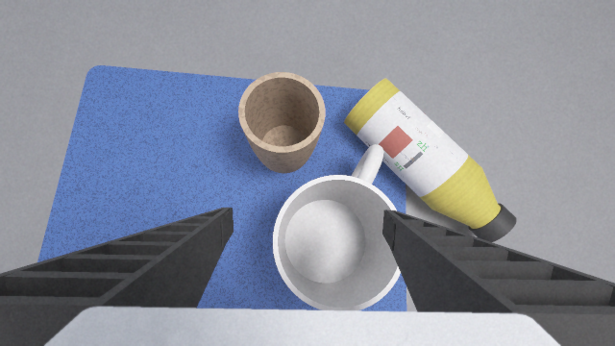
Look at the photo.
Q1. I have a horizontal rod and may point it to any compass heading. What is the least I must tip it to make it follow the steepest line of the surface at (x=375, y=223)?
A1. around 87 deg

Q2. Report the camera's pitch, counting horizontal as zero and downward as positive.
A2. around 77 deg

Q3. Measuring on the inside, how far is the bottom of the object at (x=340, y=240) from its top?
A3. around 0.067 meters

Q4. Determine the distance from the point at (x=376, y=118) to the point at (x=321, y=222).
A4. around 0.090 meters

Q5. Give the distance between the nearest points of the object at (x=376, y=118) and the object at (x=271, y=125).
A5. around 0.026 meters

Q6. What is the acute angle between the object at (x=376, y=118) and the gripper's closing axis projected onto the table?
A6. around 45 deg

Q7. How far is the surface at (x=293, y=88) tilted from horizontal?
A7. around 90 deg

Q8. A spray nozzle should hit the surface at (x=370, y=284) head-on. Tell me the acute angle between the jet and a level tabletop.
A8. around 1 deg

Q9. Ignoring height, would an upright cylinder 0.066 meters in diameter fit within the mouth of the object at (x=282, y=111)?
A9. no

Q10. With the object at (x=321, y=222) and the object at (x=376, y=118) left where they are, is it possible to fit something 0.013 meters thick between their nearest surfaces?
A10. no

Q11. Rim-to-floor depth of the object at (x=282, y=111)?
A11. around 0.072 meters

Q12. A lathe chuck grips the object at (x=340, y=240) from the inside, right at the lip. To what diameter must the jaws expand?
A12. around 0.069 meters

